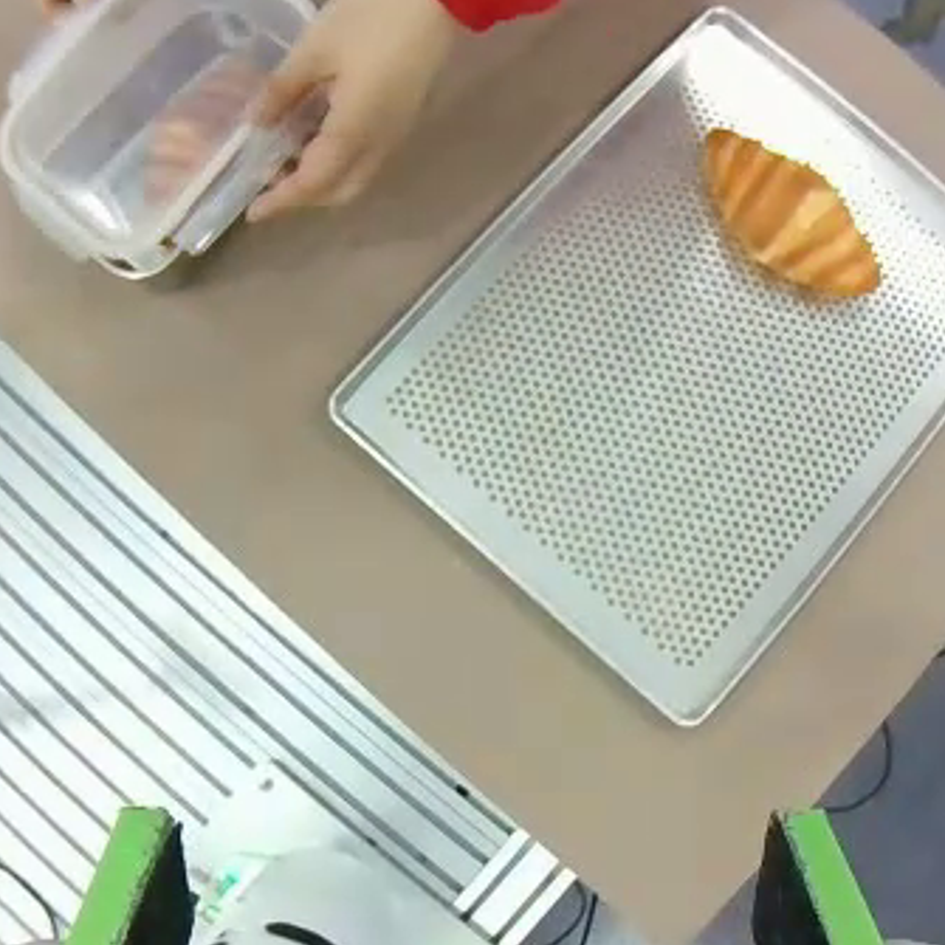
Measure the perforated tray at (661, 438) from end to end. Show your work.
True span ≈ 30.7 cm
Edge pixels: (519, 197), (873, 512)
Span in the image = sqrt((873 - 519)^2 + (512 - 197)^2) = 474 px
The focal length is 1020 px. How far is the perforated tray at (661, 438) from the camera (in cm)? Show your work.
Depth = focal length * true span / span in the image = 1020 * 30.7 / 474 = 66.1 cm
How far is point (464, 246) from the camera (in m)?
0.649
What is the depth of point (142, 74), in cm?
61.2
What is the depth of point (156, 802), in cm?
75.9
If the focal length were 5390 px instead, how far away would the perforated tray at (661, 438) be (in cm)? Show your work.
Depth = focal length * true span / span in the image = 5390 * 30.7 / 474 = 349.1 cm
